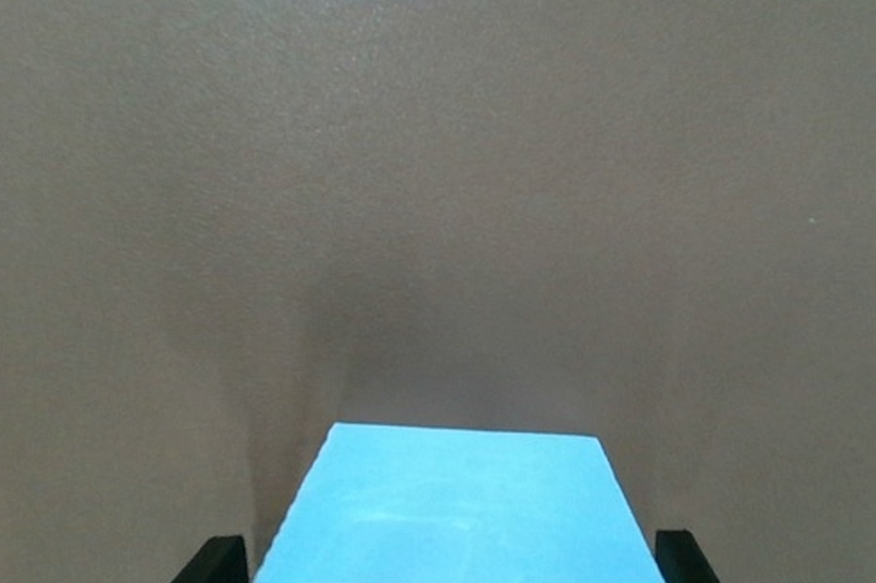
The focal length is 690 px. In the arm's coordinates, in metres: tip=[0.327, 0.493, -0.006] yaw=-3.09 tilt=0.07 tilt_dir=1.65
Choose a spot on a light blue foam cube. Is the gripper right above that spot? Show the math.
Light blue foam cube: at (458, 578)
Where the gripper would land: (451, 544)
Offset right in the image: about 0.004 m
Offset up in the image: about 0.029 m, after correcting for the viewing angle (in raw pixels, the point is below the landing spot)
Image right, in the arm's axes = (cos(yaw), sin(yaw)) = (cos(-3.09), sin(-3.09)) = (-0.999, -0.052)
Image up, in the arm's axes = (-sin(yaw), cos(yaw)) = (0.052, -0.999)
Move = offset right * image right + offset up * image up = 0.004 * (-0.999, -0.052) + 0.029 * (0.052, -0.999) = (-0.002, -0.029) m
Target = tip + move = (0.327, 0.493) + (-0.002, -0.029) = (0.325, 0.464) m
Length of the move = sqrt((-0.002)^2 + (-0.029)^2) = 0.029 m
Lined up (within 0.02 m)? 0.029 >= 0.02, so no
